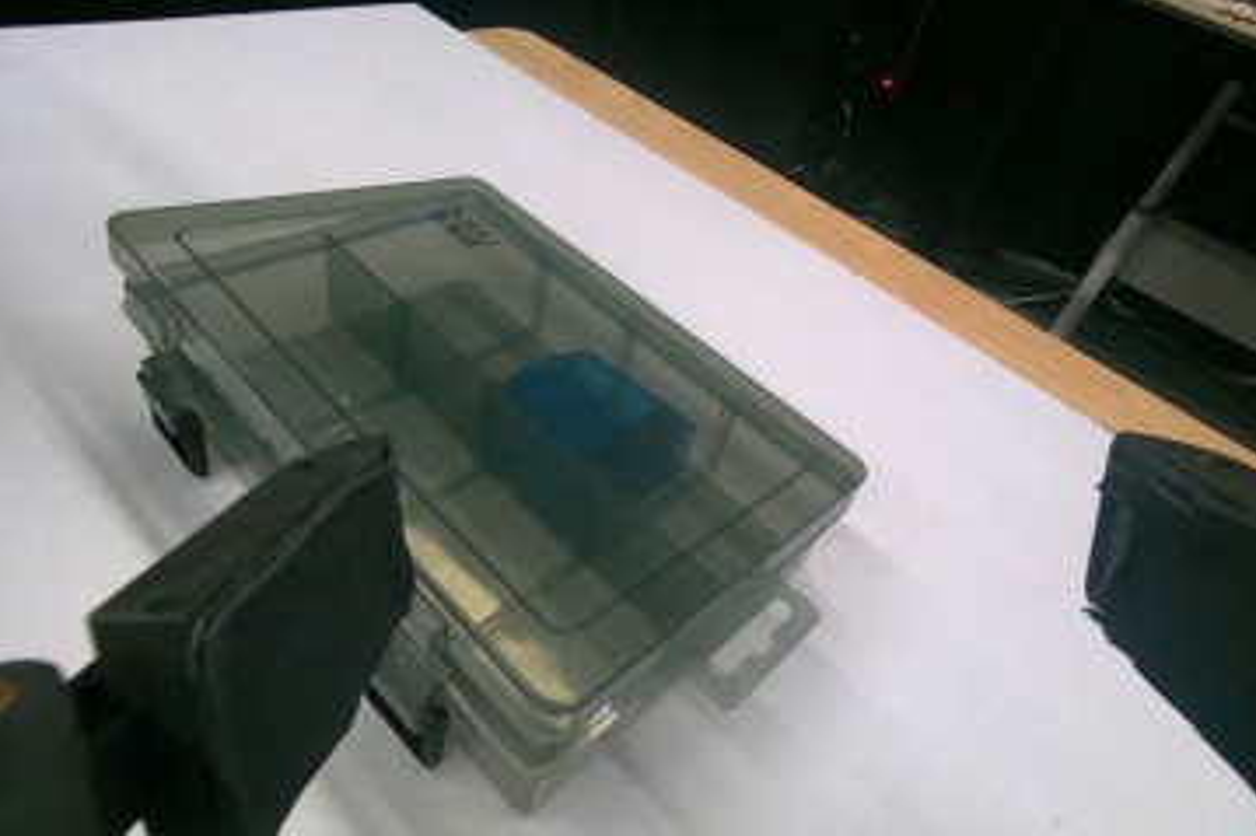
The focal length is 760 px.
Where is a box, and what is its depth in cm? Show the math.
Location: (596, 536)
Opposite edges: (112, 218), (748, 688)
Size in pixels = √((748 − 112)² + (688 − 218)²) = 791 px
Actual size ≈ 21.9 cm
Distance from the camera = focal length × actual size ÷ size in pixels = 760 × 21.9 ÷ 791 = 21.0 cm
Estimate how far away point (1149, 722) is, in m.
0.25
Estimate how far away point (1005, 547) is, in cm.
29.3
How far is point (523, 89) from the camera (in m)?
0.50
